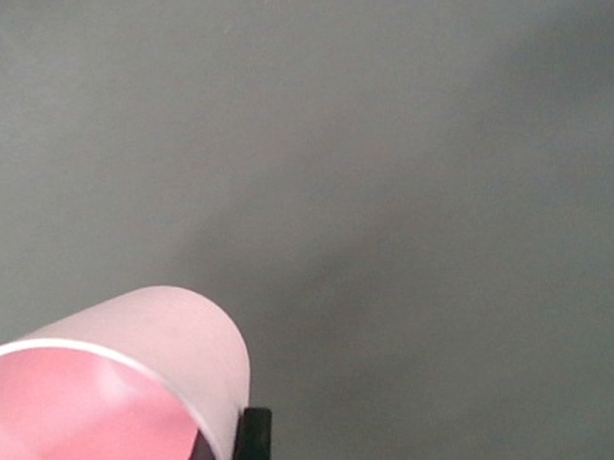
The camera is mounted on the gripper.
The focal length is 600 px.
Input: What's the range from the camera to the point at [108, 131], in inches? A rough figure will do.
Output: Approximately 21 inches.
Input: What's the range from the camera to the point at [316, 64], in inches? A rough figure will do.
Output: Approximately 21 inches.
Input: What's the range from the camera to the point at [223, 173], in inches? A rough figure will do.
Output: Approximately 22 inches.
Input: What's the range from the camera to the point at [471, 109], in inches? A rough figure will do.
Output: Approximately 22 inches.
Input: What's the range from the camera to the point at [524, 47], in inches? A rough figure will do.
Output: Approximately 21 inches.
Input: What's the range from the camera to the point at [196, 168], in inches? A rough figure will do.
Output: Approximately 22 inches.
